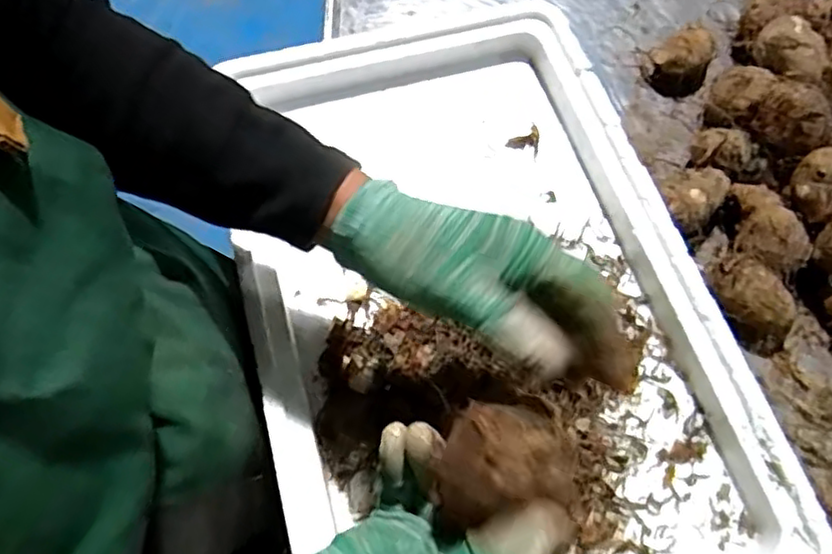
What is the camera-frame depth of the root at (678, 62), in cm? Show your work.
Edge pixels: (648, 85), (714, 38)
Physical size across the line of sight ≈ 7.0 cm
Apparent size = √((714 - 648)² + (85 - 38)²) = 81 px
Focal length ≈ 670 px
Distance from the camera = focal length × physical size / apparent size = 670 × 7.0 / 81 = 57.9 cm
